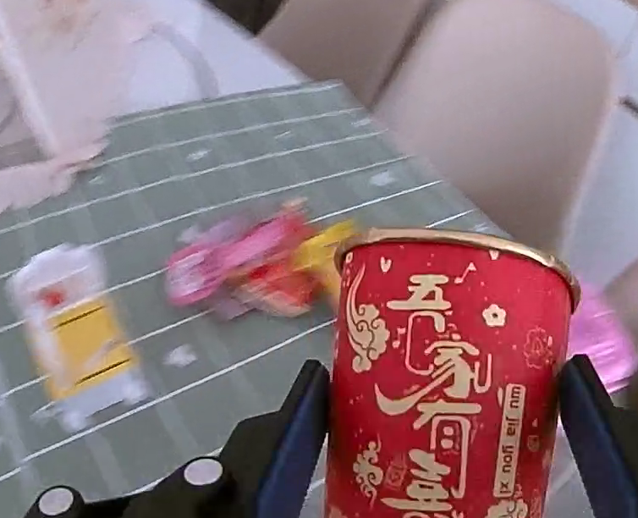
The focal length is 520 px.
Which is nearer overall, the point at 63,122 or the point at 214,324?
the point at 214,324

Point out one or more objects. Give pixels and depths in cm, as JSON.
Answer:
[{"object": "white-and-yellow packet", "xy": [76, 332], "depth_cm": 29.0}, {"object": "red paper cup", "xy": [442, 432], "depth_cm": 9.2}]

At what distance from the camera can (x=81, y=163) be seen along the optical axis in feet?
1.402

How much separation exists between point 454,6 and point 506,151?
29.1cm

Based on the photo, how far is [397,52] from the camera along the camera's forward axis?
98.4cm

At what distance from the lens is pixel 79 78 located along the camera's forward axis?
1.578 feet

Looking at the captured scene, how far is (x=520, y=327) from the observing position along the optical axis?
96 millimetres

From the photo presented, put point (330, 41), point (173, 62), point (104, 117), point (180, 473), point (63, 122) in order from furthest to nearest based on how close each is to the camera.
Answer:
point (330, 41)
point (173, 62)
point (104, 117)
point (63, 122)
point (180, 473)

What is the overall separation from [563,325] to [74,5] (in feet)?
1.962

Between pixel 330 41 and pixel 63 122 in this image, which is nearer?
pixel 63 122

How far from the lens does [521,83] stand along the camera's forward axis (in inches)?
33.49

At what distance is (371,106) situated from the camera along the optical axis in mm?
1002

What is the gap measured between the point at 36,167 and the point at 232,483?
421mm

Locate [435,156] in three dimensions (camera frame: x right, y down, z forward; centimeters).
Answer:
(22.2, -20.0, 97.7)

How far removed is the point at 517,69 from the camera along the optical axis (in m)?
0.846

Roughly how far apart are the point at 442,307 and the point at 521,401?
0.081 feet

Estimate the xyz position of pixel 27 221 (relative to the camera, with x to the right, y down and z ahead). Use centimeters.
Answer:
(-24.3, -2.8, 37.9)

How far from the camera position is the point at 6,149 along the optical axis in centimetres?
43.0
